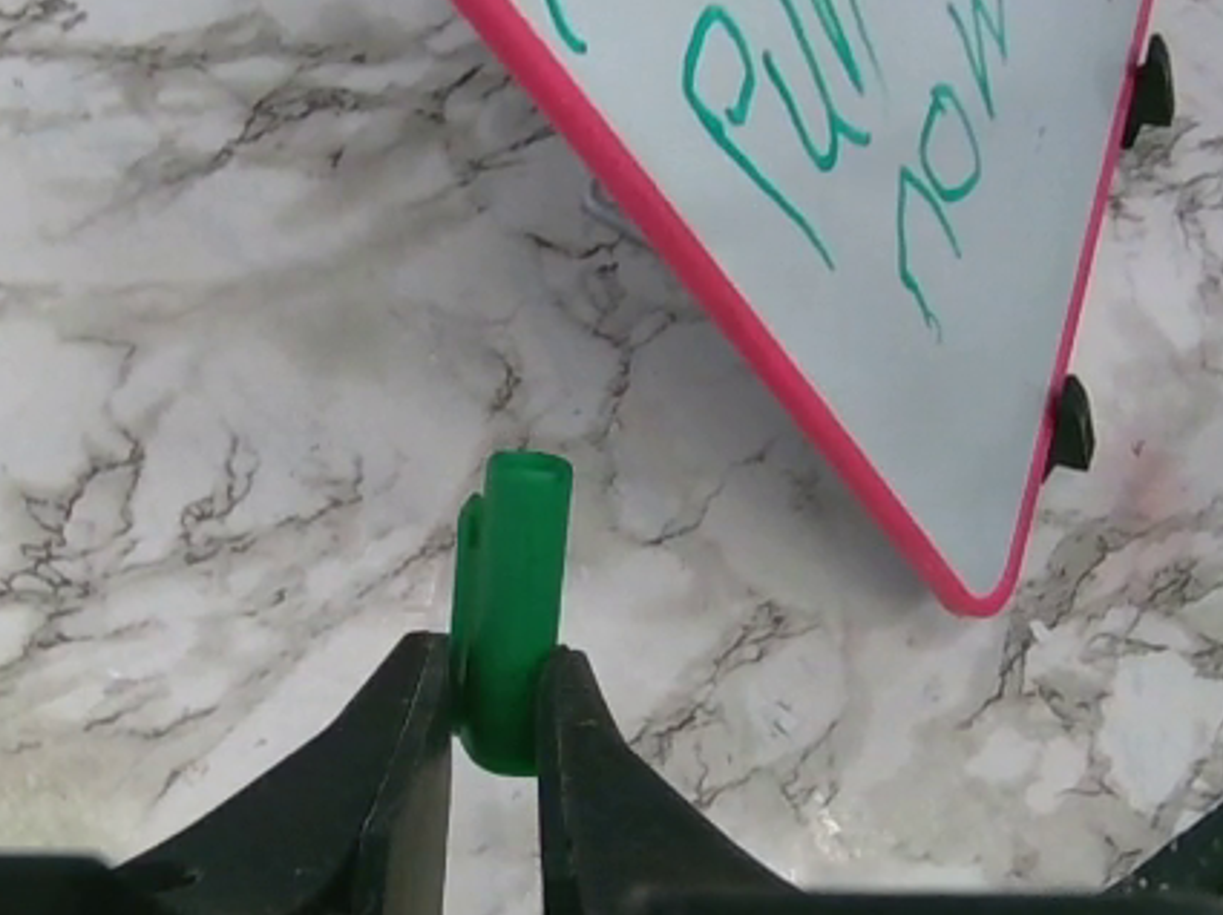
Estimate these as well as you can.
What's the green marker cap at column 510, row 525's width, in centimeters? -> Approx. 1.4 centimeters
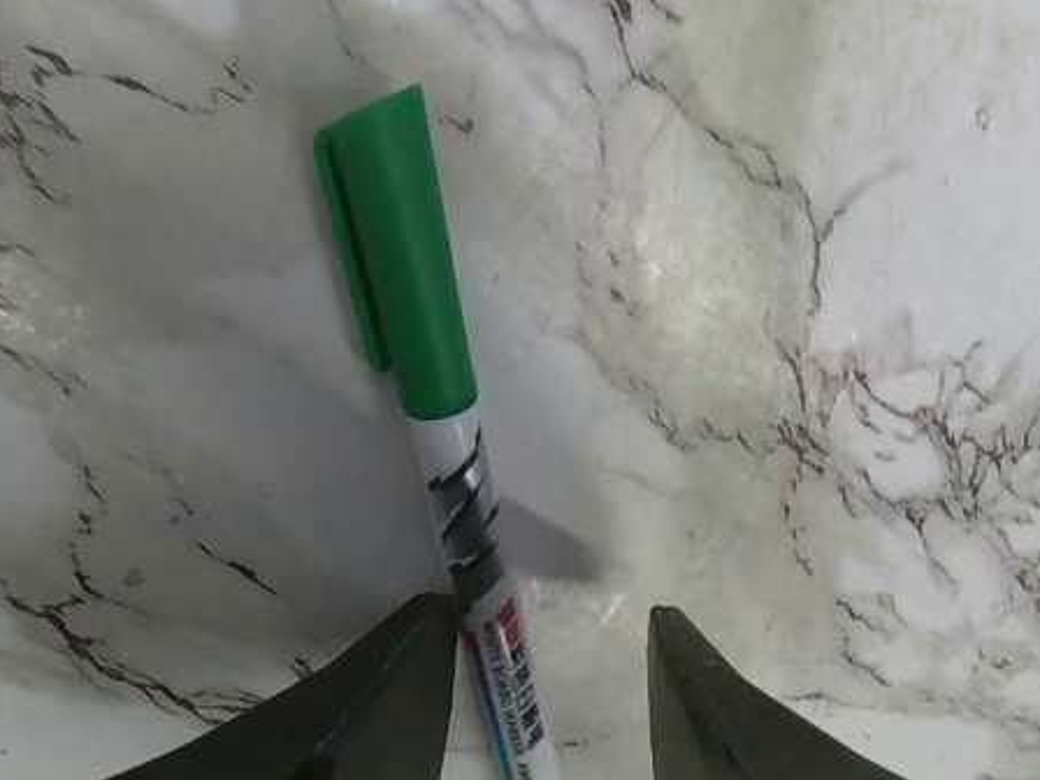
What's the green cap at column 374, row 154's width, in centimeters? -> Approx. 1.4 centimeters
